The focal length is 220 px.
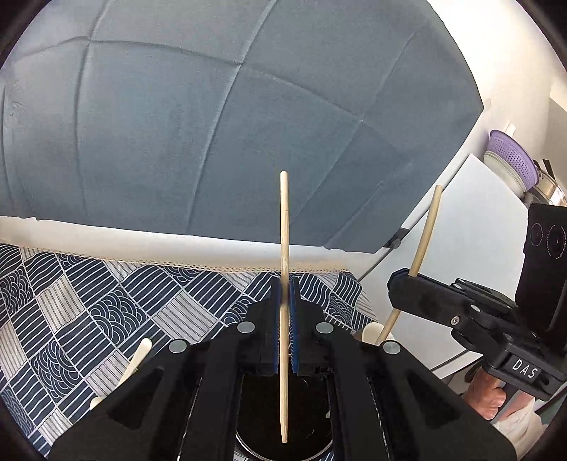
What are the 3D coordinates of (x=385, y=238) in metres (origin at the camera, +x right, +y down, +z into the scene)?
(0.328, 0.026, 0.642)

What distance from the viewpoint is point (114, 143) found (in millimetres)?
212

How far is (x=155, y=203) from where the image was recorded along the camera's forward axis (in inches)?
12.15

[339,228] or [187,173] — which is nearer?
[187,173]

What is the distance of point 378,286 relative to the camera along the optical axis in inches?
29.87

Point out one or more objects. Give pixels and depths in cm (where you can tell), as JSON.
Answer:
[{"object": "pale wooden chopstick", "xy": [284, 220]}, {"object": "purple colander", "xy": [513, 156]}, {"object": "blue-grey backdrop cloth", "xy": [212, 123], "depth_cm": 25.2}, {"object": "blue patterned tablecloth", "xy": [106, 305], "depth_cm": 22.7}, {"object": "dark round holder", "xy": [255, 407]}]

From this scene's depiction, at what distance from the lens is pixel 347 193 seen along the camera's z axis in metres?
0.43

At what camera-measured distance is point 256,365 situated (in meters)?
0.07

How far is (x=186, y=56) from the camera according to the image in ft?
0.57

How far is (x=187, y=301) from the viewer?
0.30 m

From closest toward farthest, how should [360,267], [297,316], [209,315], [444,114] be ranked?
[297,316] < [209,315] < [444,114] < [360,267]

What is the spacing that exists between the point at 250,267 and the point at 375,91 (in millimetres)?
392

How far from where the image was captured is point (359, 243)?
60.0cm

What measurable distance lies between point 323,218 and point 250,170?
211 millimetres

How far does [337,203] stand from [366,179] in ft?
0.27

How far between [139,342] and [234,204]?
26.9 cm

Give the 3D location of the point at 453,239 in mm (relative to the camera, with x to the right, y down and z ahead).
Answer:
(537, 29, 532)

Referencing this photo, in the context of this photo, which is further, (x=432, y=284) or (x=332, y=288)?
(x=332, y=288)
